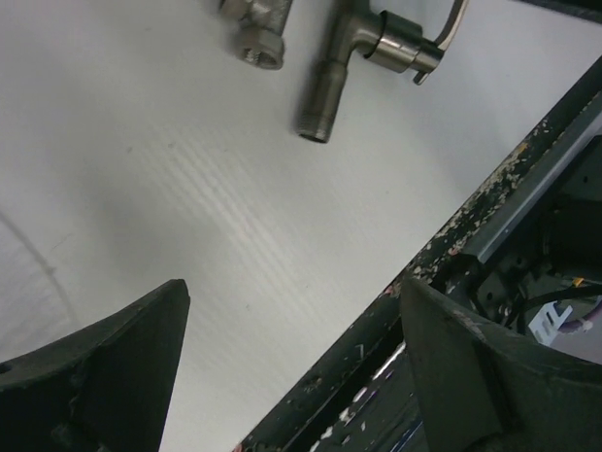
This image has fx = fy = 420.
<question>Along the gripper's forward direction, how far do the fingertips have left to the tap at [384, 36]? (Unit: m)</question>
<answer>0.155 metres ahead.</answer>
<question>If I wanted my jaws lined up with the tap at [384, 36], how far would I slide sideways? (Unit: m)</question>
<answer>Around 0.052 metres right.</answer>
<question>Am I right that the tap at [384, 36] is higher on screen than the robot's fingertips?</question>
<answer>Yes.</answer>
